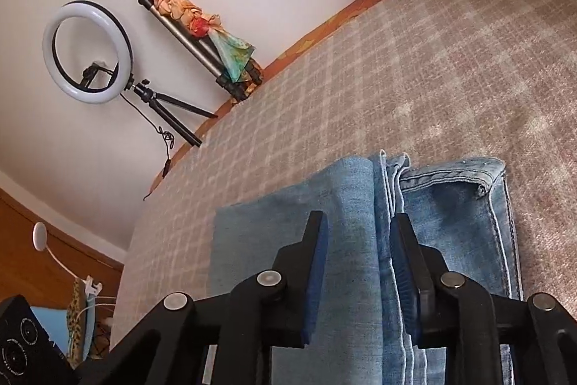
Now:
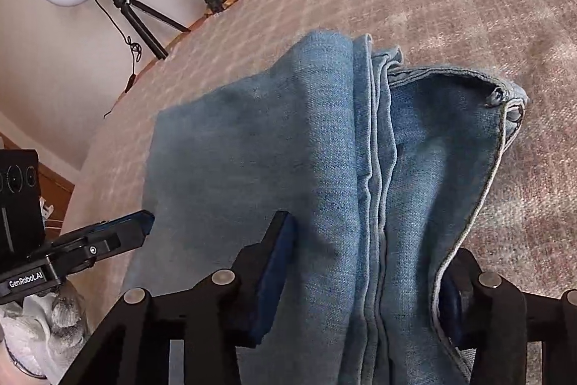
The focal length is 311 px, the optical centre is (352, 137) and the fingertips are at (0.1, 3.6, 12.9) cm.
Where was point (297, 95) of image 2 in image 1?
[334, 205]
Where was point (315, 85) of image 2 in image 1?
[347, 198]
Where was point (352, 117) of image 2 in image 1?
[373, 220]
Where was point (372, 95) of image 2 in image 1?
[389, 201]
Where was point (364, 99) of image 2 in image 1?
[383, 204]
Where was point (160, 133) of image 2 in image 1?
[219, 226]
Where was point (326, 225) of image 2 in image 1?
[356, 292]
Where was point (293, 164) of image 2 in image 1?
[332, 251]
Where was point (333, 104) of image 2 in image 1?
[359, 211]
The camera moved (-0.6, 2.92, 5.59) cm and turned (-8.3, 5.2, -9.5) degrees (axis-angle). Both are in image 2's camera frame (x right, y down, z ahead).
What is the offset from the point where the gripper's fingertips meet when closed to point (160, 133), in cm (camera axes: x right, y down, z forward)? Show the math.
In image 1: (219, 226)
Lens distortion: too large to triangulate
Estimated depth ≈ 21.7 cm
Right of the camera ≈ -15.6 cm
Down from the camera ≈ -0.4 cm
Offset = (right, down, depth) − fingertips = (-15.6, -0.4, 21.7) − (0.1, 3.6, 12.9) = (-15.7, -4.0, 8.8) cm
If I closed now, would that point be between the fingertips? no
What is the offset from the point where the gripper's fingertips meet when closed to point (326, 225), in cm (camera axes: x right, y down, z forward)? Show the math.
In image 1: (356, 292)
Lens distortion: too large to triangulate
Estimated depth ≈ 9.6 cm
Right of the camera = (x − centre x) × depth / focal length = (326 − 352) × 9.6 / 311 = -0.8 cm
Down from the camera = (y − centre y) × depth / focal length = (225 − 137) × 9.6 / 311 = 2.7 cm
Offset = (right, down, depth) − fingertips = (-0.8, 2.7, 9.6) − (0.1, 3.6, 12.9) = (-0.9, -0.9, -3.3) cm
If I closed now, would that point be between the fingertips? maybe
